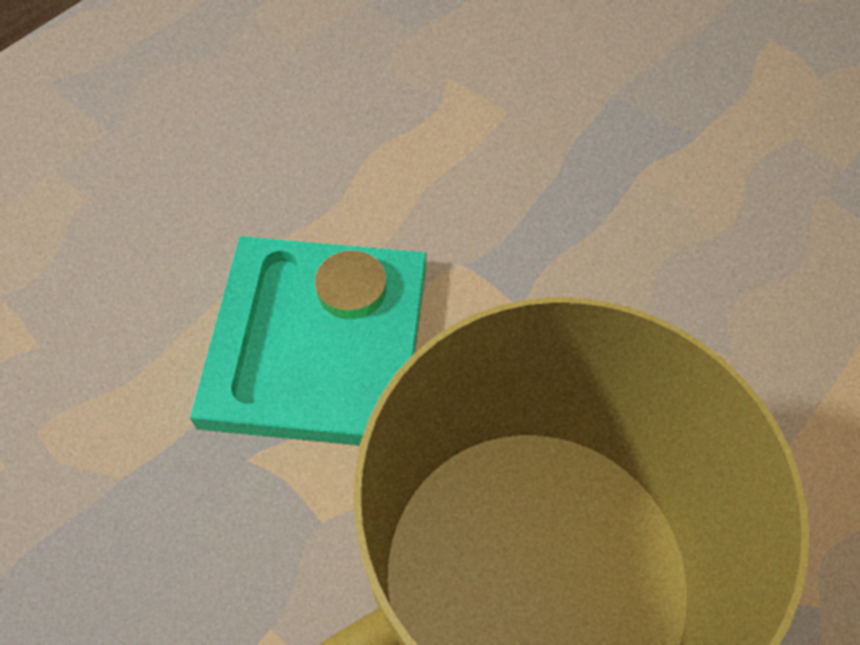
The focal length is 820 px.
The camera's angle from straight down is 30°.
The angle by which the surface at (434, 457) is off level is 86°.
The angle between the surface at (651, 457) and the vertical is 3°.
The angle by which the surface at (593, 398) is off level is 88°.
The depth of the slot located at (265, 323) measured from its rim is 0.3 inches.
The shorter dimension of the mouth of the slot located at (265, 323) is 0.5 inches.
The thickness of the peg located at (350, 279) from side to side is 1.0 inches.
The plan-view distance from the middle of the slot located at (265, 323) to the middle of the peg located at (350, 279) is 1.3 inches.
